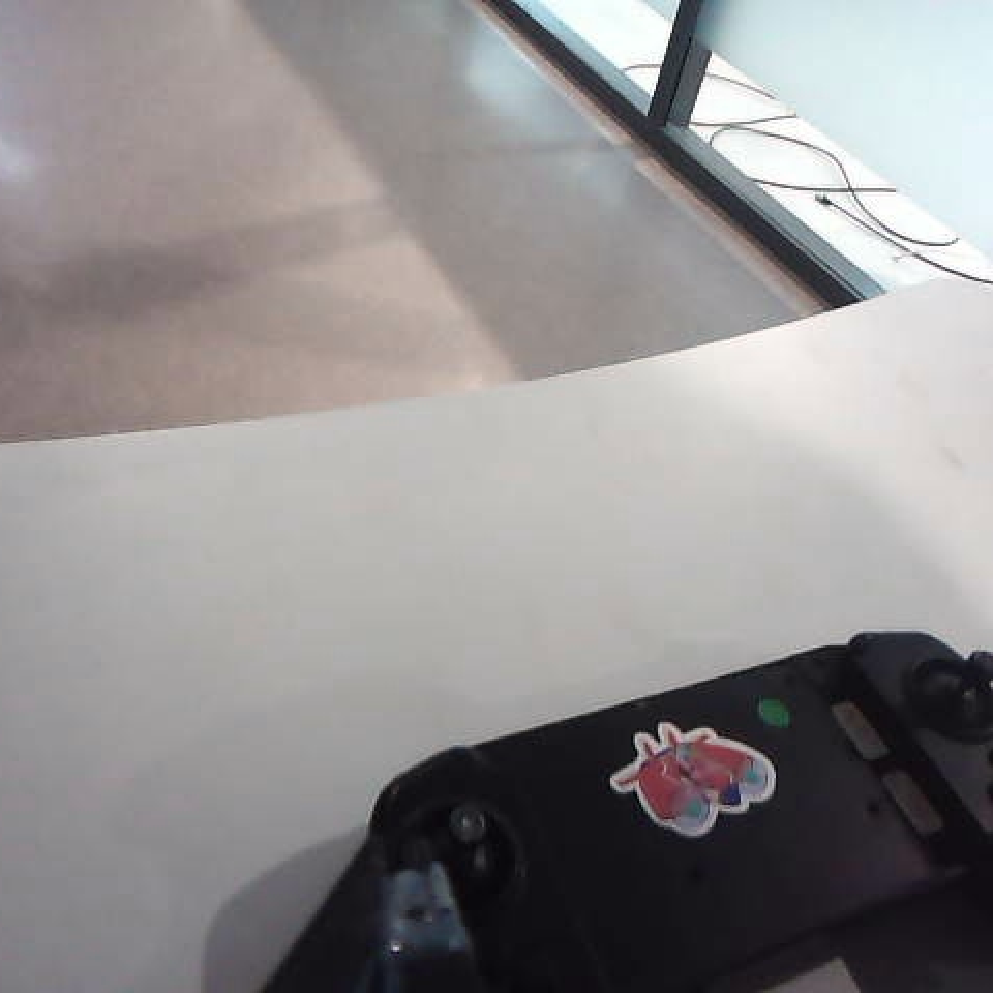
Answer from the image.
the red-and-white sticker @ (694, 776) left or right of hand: right
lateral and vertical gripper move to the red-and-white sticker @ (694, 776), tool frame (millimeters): 70 to the right; 127 down
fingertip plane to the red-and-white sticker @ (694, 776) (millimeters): 139
